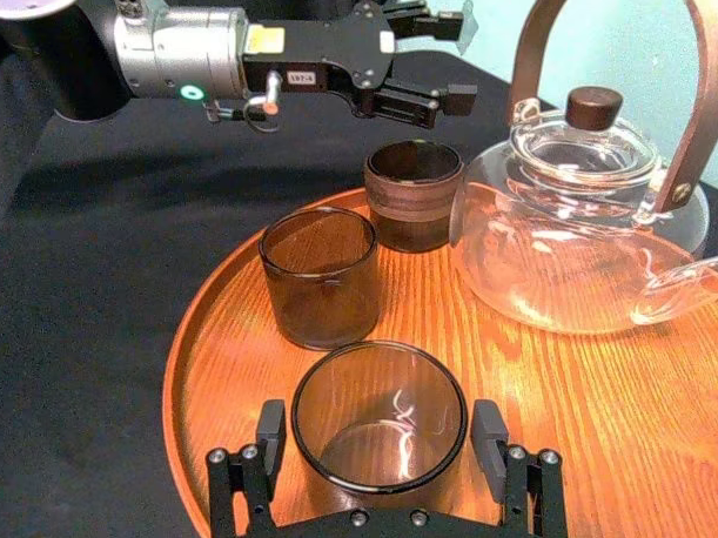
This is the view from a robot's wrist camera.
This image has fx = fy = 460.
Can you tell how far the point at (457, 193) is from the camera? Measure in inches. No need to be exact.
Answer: 11 inches
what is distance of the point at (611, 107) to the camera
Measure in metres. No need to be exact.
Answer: 0.23 metres
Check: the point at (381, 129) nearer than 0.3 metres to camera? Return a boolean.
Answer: false
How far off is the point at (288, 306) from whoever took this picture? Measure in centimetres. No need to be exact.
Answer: 25 centimetres
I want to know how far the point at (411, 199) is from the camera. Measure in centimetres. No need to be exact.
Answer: 31 centimetres
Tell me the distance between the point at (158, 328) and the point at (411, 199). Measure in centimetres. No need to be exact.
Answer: 19 centimetres
